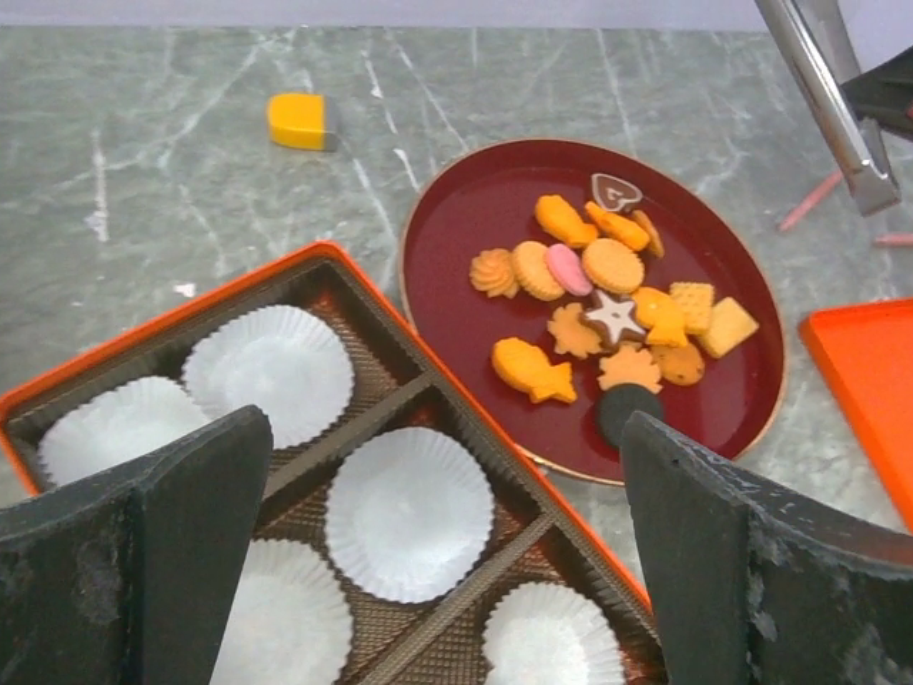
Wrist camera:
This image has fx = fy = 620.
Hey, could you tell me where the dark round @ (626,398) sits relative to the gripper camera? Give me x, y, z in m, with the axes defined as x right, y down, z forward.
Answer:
(0.106, 0.035, 0.411)
